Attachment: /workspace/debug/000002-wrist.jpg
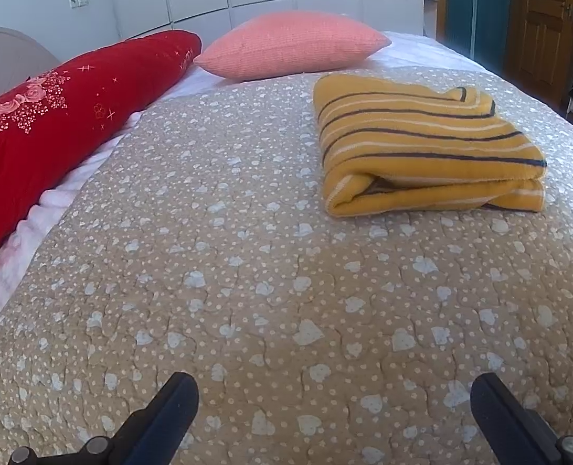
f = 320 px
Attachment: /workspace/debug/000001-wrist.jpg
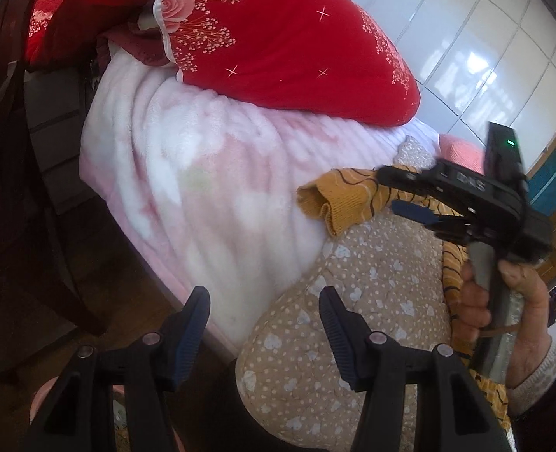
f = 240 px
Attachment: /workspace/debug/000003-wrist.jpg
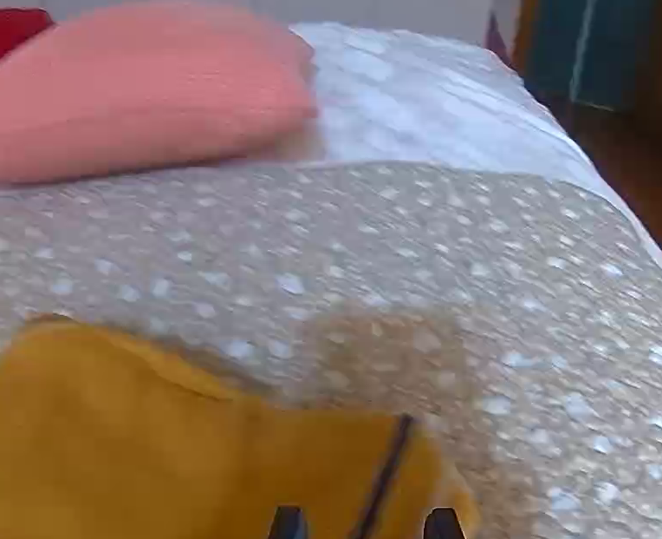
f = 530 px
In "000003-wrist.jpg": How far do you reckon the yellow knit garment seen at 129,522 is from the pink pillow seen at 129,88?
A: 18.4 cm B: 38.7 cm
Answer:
B
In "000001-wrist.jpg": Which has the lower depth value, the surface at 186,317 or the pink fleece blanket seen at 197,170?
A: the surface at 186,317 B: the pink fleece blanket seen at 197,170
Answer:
A
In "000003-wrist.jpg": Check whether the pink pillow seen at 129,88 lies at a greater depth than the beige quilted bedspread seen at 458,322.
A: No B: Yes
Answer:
B
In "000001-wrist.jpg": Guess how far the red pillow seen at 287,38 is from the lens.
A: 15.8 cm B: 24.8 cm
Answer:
B
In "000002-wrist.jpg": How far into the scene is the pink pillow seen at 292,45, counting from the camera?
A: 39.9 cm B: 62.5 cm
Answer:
B
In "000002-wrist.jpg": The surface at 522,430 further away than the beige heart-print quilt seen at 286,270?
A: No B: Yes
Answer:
A
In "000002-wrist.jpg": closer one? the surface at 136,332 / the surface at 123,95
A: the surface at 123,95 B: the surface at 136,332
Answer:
B
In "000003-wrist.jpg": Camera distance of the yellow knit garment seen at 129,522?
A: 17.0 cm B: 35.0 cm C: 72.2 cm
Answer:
A
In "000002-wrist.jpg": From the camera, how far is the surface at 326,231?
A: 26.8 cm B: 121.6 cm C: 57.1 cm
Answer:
A
